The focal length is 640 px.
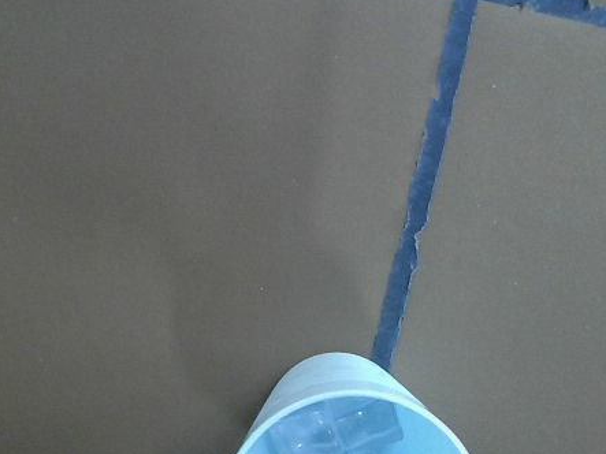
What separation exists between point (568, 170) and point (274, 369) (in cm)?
14.4

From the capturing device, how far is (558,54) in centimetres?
25.4

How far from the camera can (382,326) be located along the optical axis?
260 mm

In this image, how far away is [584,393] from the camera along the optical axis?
0.264 meters

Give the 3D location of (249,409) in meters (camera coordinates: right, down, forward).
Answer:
(-0.022, 0.075, 0.261)

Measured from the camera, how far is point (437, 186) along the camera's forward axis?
25.7cm

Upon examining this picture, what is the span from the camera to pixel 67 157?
25.3cm

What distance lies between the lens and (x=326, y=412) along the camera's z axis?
25.4 cm

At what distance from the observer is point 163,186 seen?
255 millimetres

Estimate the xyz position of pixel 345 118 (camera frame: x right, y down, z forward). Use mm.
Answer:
(17, -43, 254)

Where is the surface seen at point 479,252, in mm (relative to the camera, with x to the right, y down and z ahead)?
(72, 10, 259)

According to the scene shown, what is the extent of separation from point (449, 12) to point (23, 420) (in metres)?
0.238

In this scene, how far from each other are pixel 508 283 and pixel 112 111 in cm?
17.4

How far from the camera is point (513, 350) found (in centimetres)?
26.2

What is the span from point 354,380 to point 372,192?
0.293 feet

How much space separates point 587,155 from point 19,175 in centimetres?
22.8

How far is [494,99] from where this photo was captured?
0.255 metres

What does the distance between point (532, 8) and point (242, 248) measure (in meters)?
0.149
